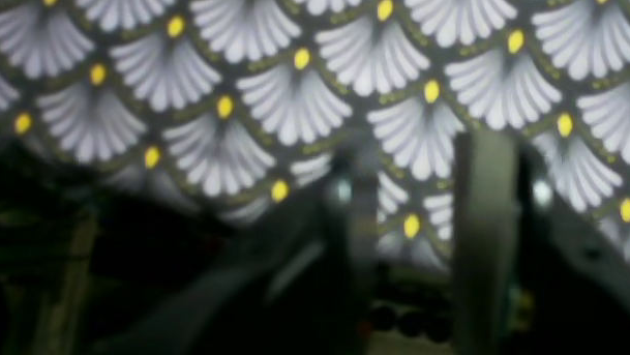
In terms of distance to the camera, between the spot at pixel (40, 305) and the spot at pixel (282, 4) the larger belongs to the spot at pixel (40, 305).
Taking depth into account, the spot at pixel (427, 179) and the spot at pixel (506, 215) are 0.062 m apart.
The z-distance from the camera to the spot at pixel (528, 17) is 0.154 m.
